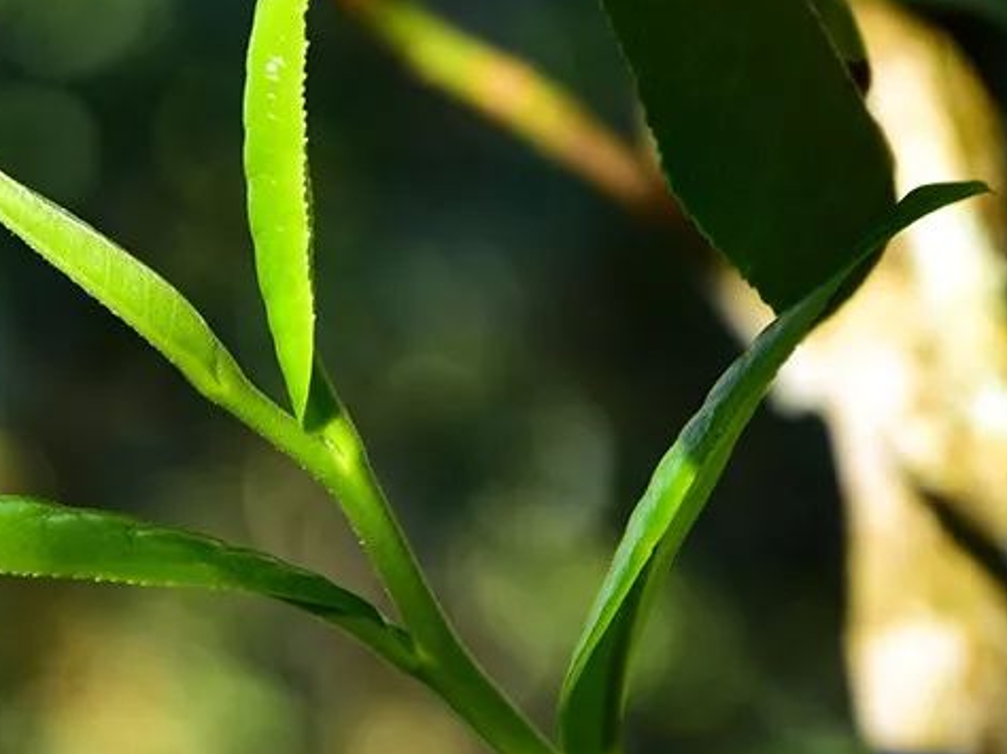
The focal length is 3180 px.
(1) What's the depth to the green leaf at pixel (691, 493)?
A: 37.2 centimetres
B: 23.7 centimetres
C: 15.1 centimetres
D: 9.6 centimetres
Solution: B: 23.7 centimetres
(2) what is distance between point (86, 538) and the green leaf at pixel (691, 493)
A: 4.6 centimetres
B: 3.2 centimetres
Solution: A: 4.6 centimetres
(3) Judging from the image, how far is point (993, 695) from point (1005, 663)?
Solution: 0.4 centimetres.
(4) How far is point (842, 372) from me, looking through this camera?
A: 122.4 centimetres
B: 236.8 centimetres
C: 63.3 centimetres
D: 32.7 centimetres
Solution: D: 32.7 centimetres
